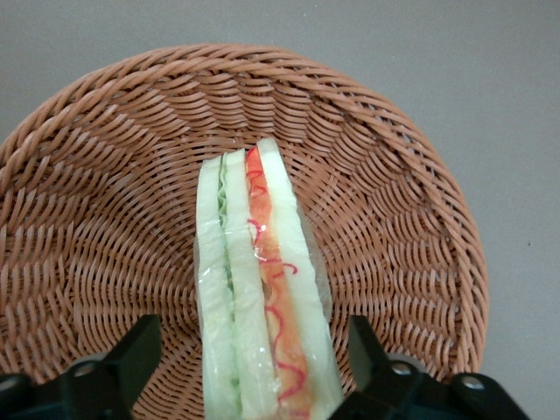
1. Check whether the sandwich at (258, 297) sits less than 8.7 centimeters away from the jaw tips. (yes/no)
Yes
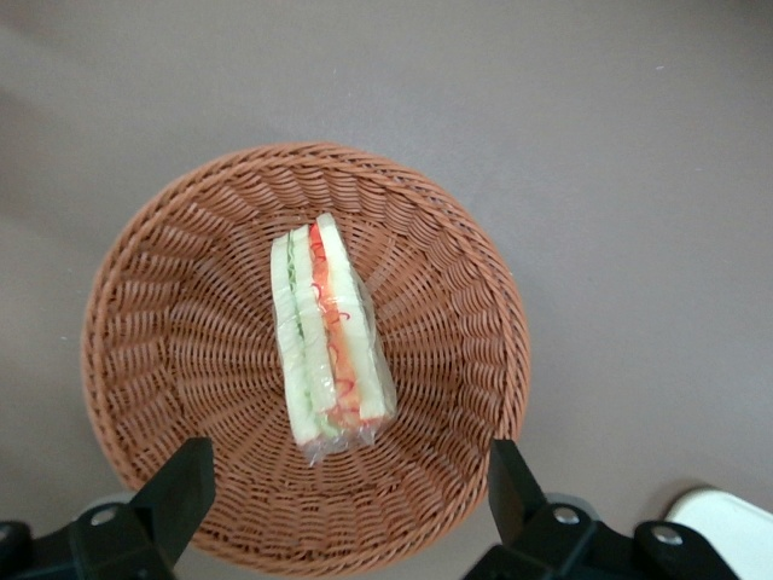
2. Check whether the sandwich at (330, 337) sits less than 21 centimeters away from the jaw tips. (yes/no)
Yes
